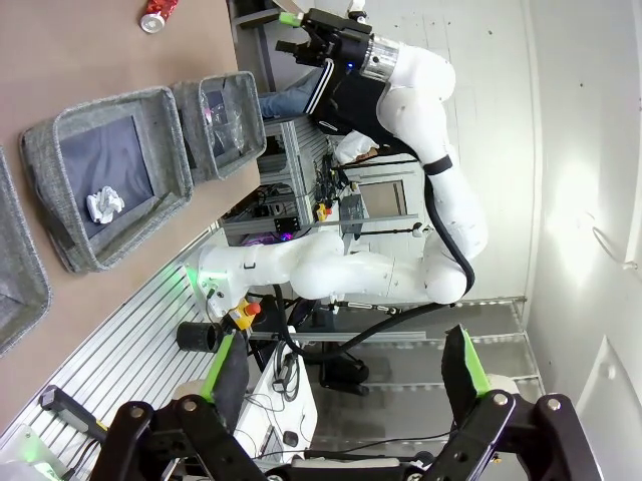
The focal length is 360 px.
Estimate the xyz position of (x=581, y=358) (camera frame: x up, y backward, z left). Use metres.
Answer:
(-0.873, -2.269, -2.026)

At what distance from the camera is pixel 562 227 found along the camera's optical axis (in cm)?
270.1

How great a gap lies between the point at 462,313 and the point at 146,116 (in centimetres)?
412.4

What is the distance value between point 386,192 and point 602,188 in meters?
1.656

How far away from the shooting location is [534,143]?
3.064 metres

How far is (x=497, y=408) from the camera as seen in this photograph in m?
0.090

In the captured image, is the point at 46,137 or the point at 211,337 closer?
the point at 46,137

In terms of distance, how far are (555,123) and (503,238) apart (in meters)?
1.424

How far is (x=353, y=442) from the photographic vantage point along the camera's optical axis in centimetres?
298.7

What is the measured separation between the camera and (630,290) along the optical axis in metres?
1.630

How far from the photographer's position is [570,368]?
8.040 ft

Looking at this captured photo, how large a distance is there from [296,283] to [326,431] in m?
2.820

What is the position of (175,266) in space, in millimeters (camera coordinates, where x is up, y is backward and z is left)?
(-49, -906, 394)

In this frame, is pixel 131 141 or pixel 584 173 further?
pixel 584 173

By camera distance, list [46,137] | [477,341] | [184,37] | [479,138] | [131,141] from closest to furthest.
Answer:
[46,137]
[131,141]
[184,37]
[479,138]
[477,341]

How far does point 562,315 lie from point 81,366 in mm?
3386

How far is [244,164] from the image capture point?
0.842 meters

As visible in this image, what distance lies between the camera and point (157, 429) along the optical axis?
85mm

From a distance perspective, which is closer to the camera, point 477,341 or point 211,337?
point 211,337

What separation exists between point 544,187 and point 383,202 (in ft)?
5.561

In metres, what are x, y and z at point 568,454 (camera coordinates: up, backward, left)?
(-0.054, -0.068, -0.063)

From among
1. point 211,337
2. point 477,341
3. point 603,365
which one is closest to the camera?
point 211,337

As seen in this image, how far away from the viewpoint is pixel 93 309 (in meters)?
0.480
